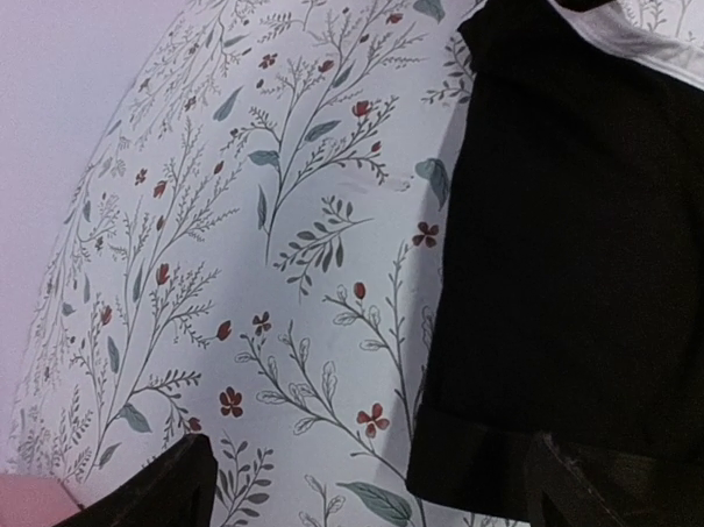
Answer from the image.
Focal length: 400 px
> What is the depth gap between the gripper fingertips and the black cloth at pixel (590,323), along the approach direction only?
4.1 cm
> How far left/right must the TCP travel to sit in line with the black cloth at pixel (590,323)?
right 7.8 cm
